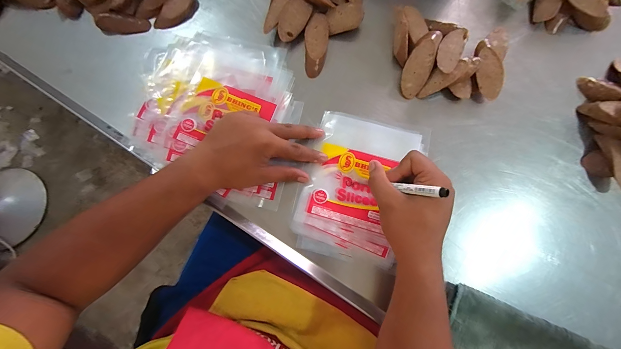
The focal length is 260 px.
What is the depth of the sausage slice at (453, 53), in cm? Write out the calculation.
Edge pixels: (459, 28), (444, 73)
Actual span ≈ 7.3 cm
Span in pixels = √((459 − 444)² + (73 − 28)²) = 47 px
Distance = focal length × actual span ÷ span in pixels = 260 × 7.3 ÷ 47 = 40.4 cm
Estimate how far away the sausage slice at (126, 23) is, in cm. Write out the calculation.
Edge pixels: (95, 24), (151, 24)
Actual span ≈ 9.7 cm
Span in pixels = 151 − 95 = 56 px
Distance = focal length × actual span ÷ span in pixels = 260 × 9.7 ÷ 56 = 45.0 cm
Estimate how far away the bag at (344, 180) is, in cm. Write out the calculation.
Edge pixels: (374, 121), (340, 257)
Actual span ≈ 20.9 cm
Span in pixels = √((374 − 340)² + (257 − 121)²) = 140 px
Distance = focal length × actual span ÷ span in pixels = 260 × 20.9 ÷ 140 = 38.8 cm
